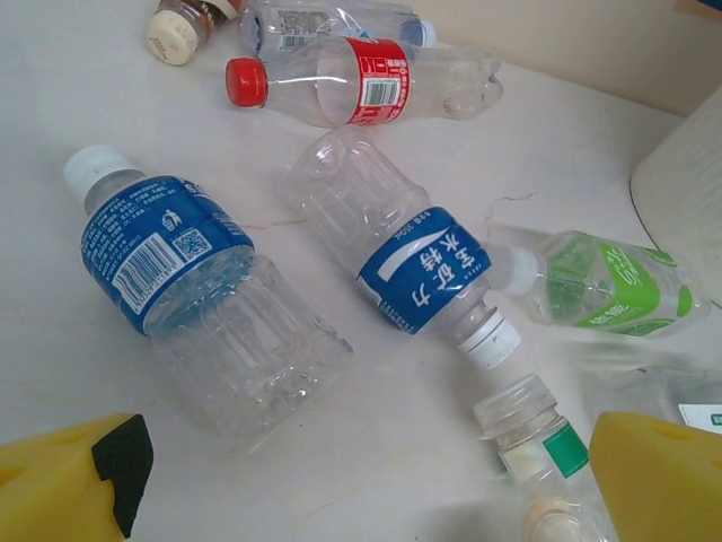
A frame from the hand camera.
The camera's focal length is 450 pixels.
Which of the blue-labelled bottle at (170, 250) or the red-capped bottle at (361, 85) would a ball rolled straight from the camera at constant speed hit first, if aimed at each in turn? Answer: the blue-labelled bottle
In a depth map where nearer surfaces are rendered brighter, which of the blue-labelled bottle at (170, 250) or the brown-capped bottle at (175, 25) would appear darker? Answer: the brown-capped bottle
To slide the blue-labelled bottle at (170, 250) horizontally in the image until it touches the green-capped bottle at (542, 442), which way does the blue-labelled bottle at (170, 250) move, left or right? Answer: right
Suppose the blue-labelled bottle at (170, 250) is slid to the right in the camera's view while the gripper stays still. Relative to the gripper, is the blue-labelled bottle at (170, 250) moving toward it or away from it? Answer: toward it
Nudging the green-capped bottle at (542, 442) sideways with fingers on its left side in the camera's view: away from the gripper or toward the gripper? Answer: away from the gripper
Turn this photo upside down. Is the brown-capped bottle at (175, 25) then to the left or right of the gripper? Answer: right
